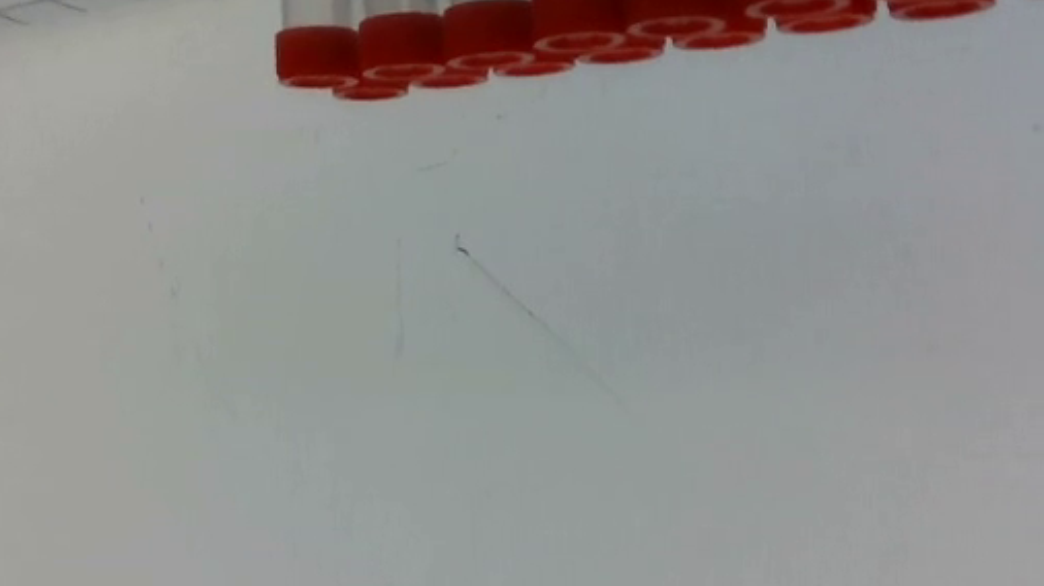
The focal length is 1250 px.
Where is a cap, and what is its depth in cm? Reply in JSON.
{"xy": [312, 54], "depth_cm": 42.7}
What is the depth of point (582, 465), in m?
0.618
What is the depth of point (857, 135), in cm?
53.8
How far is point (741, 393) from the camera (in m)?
0.571
